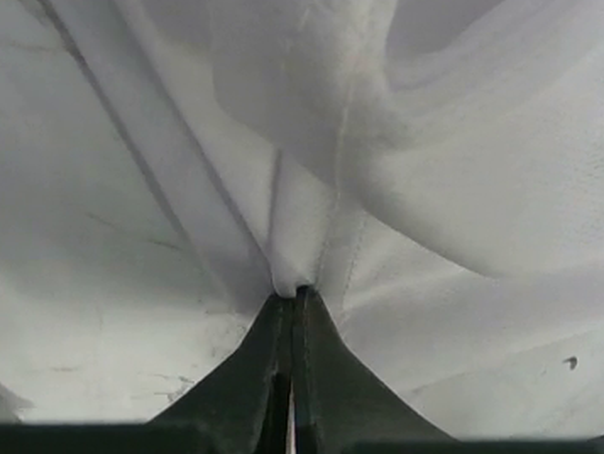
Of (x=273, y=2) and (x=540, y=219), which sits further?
(x=540, y=219)

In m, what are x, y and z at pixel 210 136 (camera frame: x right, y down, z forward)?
(-0.014, -0.014, 0.103)

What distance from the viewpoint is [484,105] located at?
112 mm

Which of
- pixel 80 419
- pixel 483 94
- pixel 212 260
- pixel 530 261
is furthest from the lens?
pixel 80 419

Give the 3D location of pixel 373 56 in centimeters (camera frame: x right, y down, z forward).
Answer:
(1.0, -2.5, 9.6)

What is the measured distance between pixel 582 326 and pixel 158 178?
148mm

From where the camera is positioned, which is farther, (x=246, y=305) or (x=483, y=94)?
(x=246, y=305)

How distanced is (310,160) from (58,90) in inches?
1.66

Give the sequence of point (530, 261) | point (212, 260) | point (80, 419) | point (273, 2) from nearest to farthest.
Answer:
point (273, 2) < point (212, 260) < point (530, 261) < point (80, 419)

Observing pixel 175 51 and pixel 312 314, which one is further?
pixel 312 314

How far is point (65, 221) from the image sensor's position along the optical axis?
111mm

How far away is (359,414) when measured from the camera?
0.272 feet

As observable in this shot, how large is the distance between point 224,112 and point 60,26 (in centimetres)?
2.7

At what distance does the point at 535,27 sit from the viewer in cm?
10.1

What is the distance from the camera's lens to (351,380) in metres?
0.096

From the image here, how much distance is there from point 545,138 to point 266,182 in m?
0.054

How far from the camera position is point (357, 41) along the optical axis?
93 millimetres

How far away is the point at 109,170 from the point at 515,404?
0.236 meters

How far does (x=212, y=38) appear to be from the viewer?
8.9 centimetres

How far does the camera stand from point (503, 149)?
12.3cm

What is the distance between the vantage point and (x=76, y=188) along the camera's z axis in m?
0.106

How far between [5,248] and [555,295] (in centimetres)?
14.4

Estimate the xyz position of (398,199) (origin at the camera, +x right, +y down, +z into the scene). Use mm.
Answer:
(18, -5, 124)
